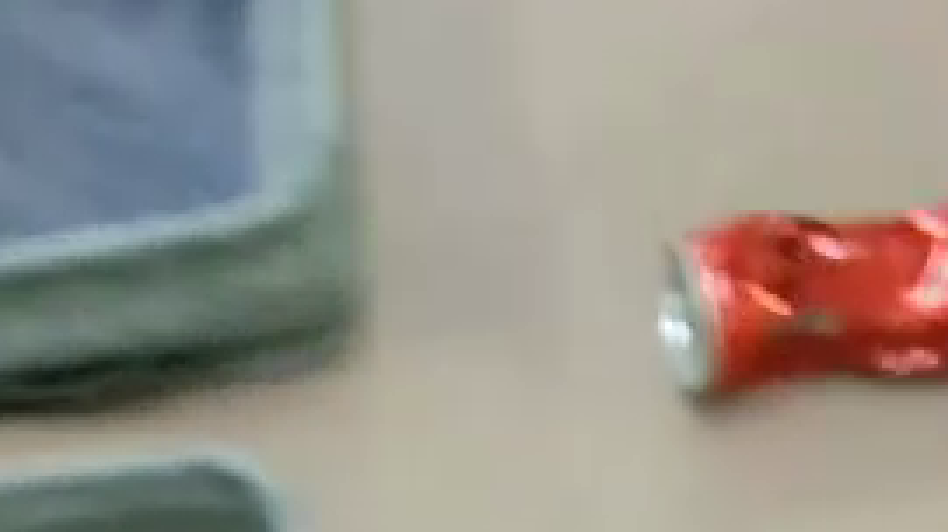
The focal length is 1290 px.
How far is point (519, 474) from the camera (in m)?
0.41
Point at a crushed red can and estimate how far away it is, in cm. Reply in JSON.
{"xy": [778, 295], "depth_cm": 40.2}
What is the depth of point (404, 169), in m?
0.48
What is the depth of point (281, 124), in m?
0.48
